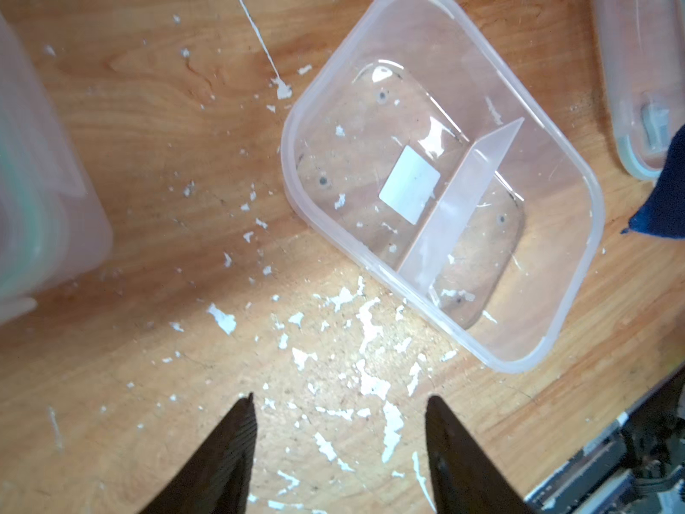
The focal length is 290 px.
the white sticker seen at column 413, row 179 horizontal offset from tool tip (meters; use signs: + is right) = 0.057
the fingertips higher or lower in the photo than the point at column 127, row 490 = higher
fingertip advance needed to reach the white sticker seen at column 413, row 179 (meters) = 0.150
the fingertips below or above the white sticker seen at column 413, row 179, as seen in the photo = below
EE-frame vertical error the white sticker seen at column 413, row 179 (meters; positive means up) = 0.034
